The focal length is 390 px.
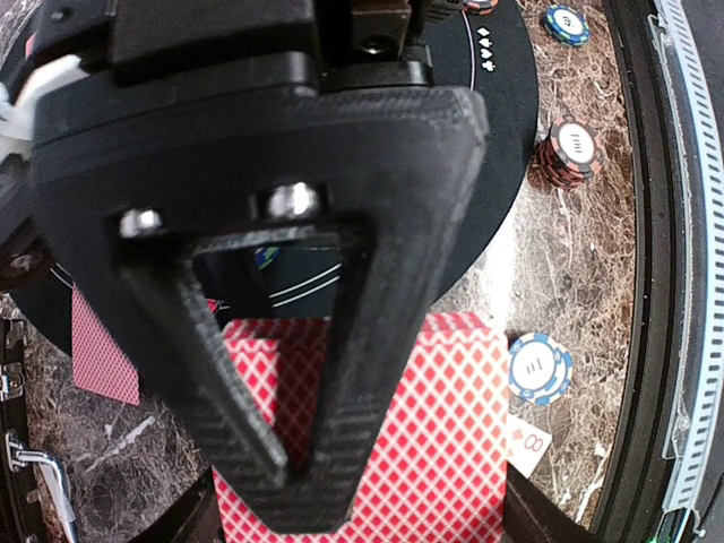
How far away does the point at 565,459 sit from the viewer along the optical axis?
0.712 feet

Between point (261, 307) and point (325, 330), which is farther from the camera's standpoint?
point (261, 307)

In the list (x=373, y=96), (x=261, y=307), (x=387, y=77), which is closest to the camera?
(x=373, y=96)

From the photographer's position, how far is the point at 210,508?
0.07 meters

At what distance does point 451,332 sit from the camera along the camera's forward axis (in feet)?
0.24

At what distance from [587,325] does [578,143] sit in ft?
0.39

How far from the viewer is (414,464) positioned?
2.78 inches

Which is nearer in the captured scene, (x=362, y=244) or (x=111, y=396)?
(x=362, y=244)

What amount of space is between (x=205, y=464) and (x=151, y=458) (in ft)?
0.13

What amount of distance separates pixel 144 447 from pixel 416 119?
0.27 meters

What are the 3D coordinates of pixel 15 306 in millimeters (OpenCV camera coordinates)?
(-263, 26, 222)

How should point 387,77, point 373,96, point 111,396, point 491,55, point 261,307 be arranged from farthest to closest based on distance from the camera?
point 491,55 → point 111,396 → point 261,307 → point 387,77 → point 373,96

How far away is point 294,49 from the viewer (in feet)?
0.13

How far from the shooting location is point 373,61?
0.06 m

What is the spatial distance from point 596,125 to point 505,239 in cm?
12.5

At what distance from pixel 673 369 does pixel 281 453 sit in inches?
12.06

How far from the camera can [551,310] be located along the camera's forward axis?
8.86 inches

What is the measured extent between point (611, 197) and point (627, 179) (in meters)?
0.03

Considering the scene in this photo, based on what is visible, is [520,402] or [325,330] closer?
[325,330]

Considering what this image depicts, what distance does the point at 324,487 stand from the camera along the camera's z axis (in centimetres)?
6.1

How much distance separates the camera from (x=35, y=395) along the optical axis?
21.7 centimetres

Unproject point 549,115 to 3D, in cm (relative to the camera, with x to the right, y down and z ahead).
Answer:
(14.0, -11.1, 23.5)

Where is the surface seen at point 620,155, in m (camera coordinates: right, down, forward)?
(0.201, -0.088, 0.234)
